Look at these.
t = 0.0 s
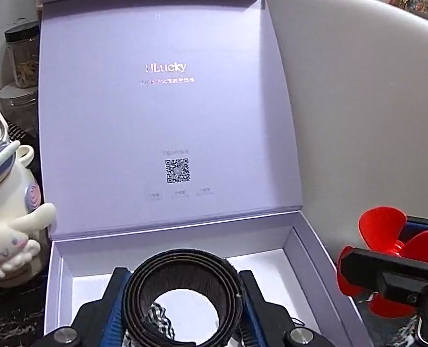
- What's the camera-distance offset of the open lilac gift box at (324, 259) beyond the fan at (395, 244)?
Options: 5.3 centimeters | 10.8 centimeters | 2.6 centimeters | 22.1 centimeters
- 10.8 centimeters
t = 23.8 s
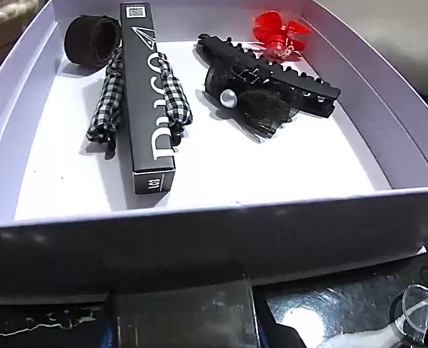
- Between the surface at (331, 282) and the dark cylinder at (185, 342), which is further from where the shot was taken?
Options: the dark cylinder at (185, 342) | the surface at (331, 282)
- the surface at (331, 282)
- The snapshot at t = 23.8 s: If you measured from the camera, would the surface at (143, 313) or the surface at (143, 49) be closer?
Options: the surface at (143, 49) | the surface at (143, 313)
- the surface at (143, 313)
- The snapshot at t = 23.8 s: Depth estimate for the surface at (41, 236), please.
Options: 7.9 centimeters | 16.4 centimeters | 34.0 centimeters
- 7.9 centimeters
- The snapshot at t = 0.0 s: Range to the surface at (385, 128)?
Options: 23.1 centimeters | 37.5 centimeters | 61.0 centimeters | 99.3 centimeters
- 23.1 centimeters
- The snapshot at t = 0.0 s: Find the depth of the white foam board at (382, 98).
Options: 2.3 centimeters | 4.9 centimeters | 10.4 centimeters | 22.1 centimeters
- 22.1 centimeters
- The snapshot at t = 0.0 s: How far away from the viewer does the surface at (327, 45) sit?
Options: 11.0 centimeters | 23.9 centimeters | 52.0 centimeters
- 23.9 centimeters
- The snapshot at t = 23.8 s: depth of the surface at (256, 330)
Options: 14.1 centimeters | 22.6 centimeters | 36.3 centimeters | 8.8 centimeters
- 8.8 centimeters
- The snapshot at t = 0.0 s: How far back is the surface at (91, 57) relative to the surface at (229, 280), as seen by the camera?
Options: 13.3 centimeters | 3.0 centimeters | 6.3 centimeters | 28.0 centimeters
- 13.3 centimeters
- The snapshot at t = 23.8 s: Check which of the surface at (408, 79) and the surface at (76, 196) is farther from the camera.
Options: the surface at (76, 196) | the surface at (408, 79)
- the surface at (408, 79)
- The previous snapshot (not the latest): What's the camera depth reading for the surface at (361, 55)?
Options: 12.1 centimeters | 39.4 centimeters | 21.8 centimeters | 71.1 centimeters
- 21.8 centimeters
